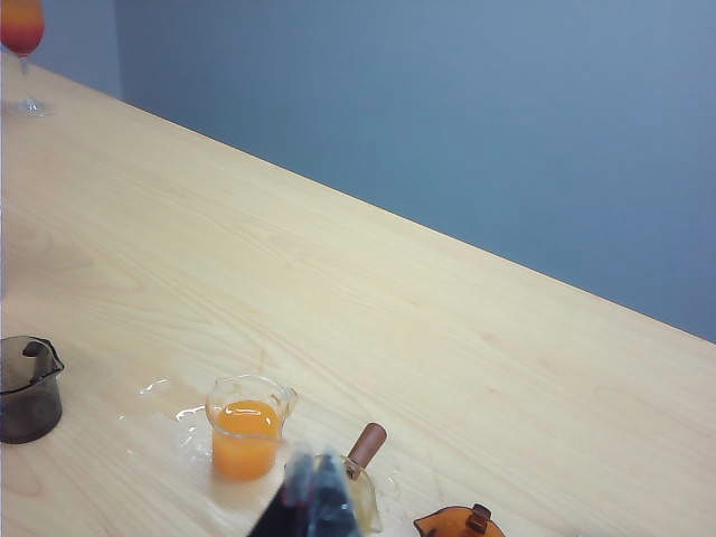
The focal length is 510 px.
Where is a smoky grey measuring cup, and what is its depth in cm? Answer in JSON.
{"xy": [25, 385], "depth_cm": 39.8}
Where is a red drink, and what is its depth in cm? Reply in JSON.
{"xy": [22, 29], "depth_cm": 78.4}
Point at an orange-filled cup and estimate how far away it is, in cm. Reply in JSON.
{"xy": [246, 431], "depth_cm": 38.0}
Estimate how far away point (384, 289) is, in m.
0.630
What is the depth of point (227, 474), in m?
0.391
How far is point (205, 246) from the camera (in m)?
0.636
